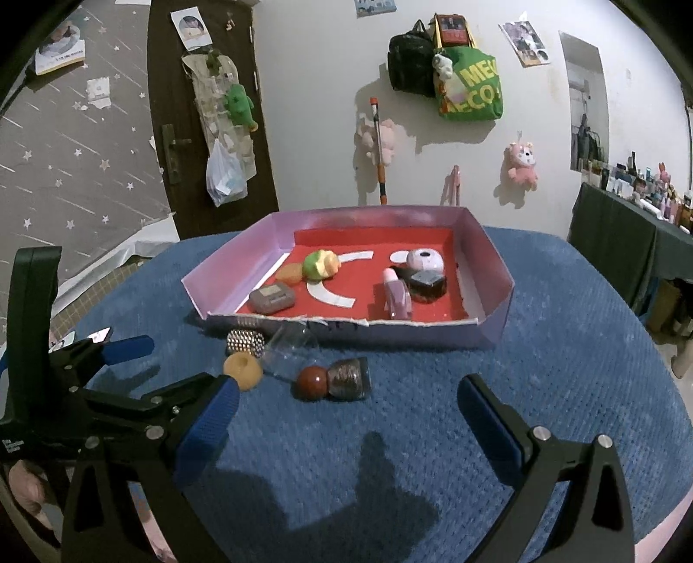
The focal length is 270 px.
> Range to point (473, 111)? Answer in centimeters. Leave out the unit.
88.3
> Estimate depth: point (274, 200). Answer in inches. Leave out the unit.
60.8
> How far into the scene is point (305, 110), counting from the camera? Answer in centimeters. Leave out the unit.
119.2
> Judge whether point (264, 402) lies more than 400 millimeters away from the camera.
No
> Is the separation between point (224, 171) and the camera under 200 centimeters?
Yes
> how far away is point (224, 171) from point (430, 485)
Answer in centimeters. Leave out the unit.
122.0
